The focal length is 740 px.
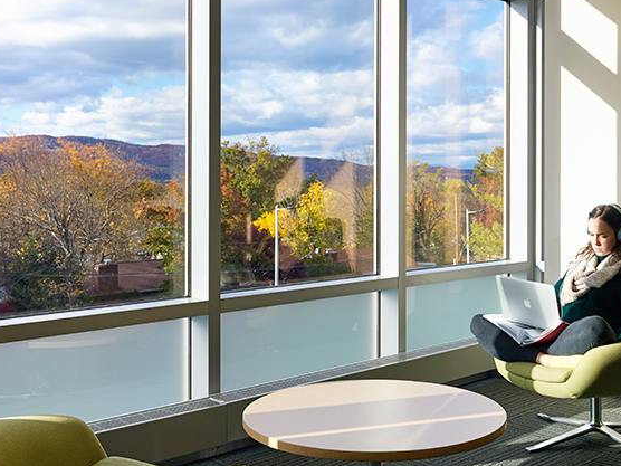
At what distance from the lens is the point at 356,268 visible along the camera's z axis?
4462mm

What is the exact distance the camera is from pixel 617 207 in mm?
4027

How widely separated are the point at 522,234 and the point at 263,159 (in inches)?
89.1

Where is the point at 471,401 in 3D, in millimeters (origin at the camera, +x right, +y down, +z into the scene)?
(607, 634, 2764)

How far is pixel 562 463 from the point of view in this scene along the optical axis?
3.43 m

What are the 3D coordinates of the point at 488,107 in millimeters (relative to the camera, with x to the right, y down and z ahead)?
(1253, -879, 5173)

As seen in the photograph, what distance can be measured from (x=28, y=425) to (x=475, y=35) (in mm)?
3940

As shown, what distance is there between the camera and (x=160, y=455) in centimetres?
328

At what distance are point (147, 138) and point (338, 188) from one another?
1264 millimetres

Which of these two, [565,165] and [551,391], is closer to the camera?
[551,391]

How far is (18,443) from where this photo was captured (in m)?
2.21

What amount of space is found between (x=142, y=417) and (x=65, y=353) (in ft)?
1.46

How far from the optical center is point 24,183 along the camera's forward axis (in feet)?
10.3

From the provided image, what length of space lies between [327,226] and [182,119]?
1106 mm

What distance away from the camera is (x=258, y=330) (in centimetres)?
391

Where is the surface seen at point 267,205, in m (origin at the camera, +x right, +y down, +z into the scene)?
(-0.23, -0.15, 3.99)

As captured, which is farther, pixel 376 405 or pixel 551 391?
pixel 551 391

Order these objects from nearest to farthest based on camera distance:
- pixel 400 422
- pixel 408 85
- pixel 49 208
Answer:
pixel 400 422 < pixel 49 208 < pixel 408 85

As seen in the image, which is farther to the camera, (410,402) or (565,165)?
(565,165)

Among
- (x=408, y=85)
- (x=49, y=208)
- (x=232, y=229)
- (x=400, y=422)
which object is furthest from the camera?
(x=408, y=85)

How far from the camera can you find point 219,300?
12.1ft

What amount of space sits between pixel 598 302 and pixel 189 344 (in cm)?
218

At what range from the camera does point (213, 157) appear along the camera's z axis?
3.63 meters
